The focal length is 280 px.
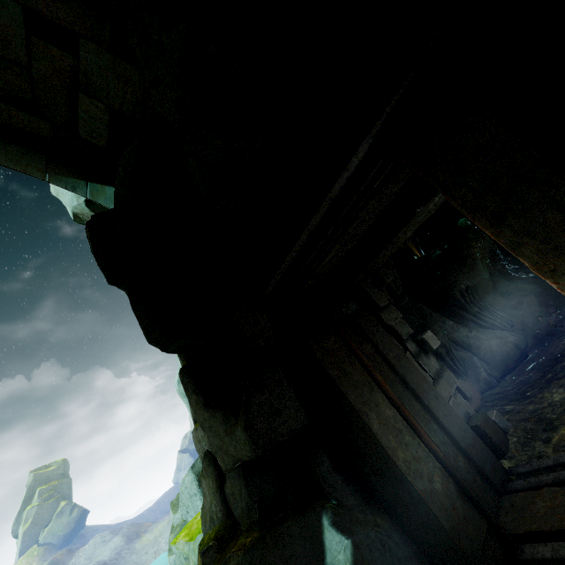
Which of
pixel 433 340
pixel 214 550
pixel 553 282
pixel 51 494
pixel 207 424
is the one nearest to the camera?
pixel 553 282

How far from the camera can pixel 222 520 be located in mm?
4336

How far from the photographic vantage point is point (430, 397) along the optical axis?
4172 millimetres

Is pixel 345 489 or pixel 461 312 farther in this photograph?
pixel 461 312

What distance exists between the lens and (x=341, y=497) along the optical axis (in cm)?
327

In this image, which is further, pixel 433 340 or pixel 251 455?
pixel 433 340

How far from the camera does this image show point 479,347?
777 cm

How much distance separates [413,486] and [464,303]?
27.6ft

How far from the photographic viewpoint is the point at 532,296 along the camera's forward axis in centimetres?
993

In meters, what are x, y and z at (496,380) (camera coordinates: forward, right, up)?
(7.14, 5.41, -2.47)

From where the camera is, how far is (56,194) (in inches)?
304

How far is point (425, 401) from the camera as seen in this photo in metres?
4.07

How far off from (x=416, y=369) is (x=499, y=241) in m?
3.06

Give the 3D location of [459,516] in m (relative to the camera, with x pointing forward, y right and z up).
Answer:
(2.82, 1.77, -2.34)

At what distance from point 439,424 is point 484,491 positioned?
0.83 metres

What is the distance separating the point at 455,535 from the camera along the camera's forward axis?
106 inches

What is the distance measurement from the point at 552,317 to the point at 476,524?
909 cm

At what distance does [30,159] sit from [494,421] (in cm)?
908

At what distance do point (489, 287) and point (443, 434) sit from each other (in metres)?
8.78

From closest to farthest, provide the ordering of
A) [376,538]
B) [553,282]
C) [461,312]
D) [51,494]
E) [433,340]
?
1. [553,282]
2. [376,538]
3. [433,340]
4. [461,312]
5. [51,494]

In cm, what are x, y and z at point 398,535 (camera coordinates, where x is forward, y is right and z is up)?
(302, 124, -270)

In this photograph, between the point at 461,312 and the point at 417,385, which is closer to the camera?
the point at 417,385

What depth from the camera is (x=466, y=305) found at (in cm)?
955
